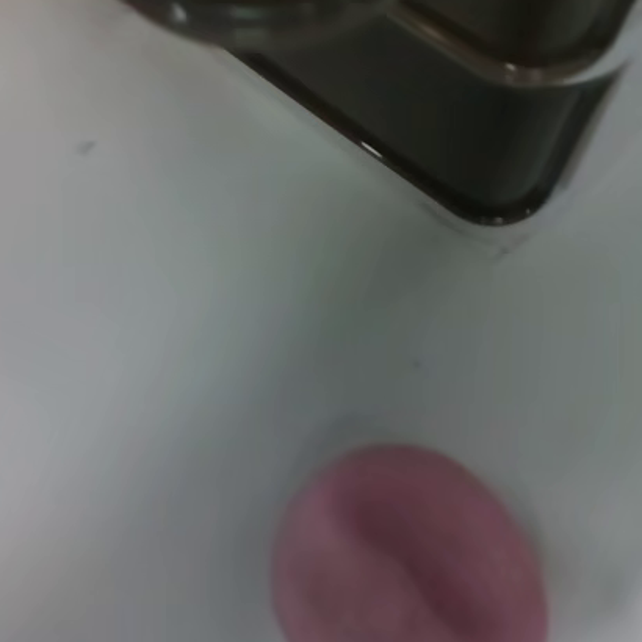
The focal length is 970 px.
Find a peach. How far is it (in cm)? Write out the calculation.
Pixel: (411, 558)
Opposite edges: (274, 549), (533, 549)
Apparent size = 533 - 274 = 259 px
Physical size ≈ 7.0 cm
Distance from the camera = focal length * physical size / apparent size = 970 * 7.0 / 259 = 26.2 cm
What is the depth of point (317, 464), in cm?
28.2
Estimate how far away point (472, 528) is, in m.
0.263
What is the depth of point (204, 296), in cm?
30.0
